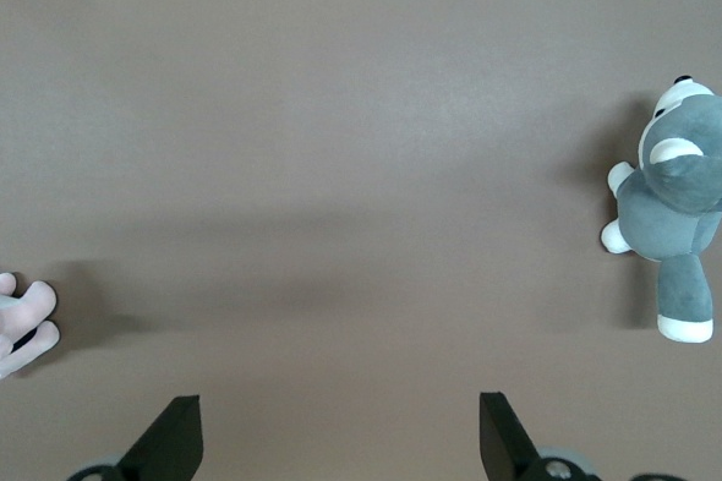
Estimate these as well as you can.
Prompt: What planar nudge makes the fingers point straight at the small plush at 700,147?
Response: right: 0.314 meters, then up: 0.103 meters

Prompt: How far into the scene is the small plush at 700,147, counting from the camera?
Response: approximately 0.430 meters

